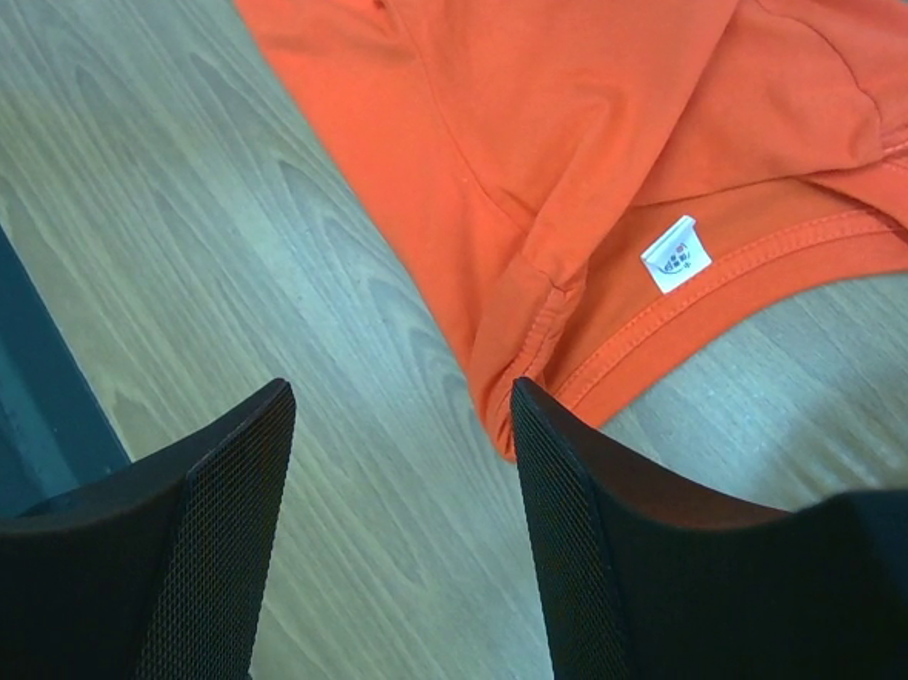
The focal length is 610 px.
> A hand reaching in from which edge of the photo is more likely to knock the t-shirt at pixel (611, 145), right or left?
right
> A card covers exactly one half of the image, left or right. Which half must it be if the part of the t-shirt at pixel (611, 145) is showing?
left
